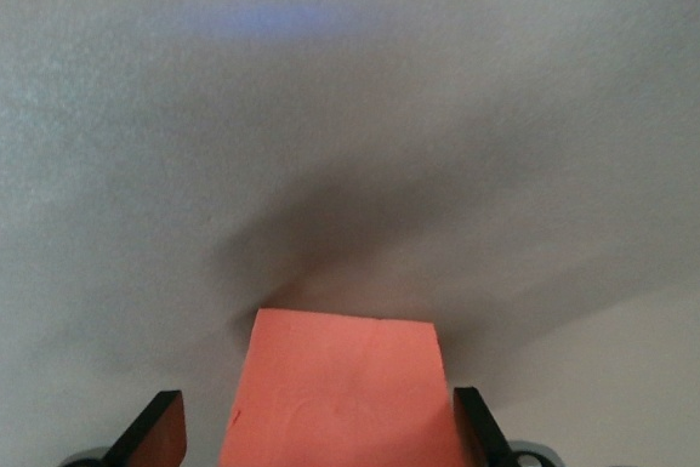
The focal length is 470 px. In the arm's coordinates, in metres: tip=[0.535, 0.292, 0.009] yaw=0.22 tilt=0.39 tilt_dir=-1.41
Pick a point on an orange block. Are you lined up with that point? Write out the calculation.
Orange block: pixel (341, 426)
Where the gripper would land: (323, 363)
Offset right in the image ≈ 0.009 m
Offset up in the image ≈ 0.021 m (as if seen from straight overhead; perspective puts the point's pixel below the landing spot)
Image right, in the arm's axes = (cos(yaw), sin(yaw)) = (cos(0.22), sin(0.22)) = (0.976, 0.218)
Image up, in the arm's axes = (-sin(yaw), cos(yaw)) = (-0.218, 0.976)
Move = offset right × image right + offset up × image up = 0.009 × (0.976, 0.218) + 0.021 × (-0.218, 0.976) = (0.004, 0.022) m
New position = tip + move = (0.535, 0.292) + (0.004, 0.022) = (0.539, 0.314) m
Length of the move = √(0.004² + 0.022²) = 0.022 m
Lined up (within 0.02 m)? 0.022 ≥ 0.02, so no
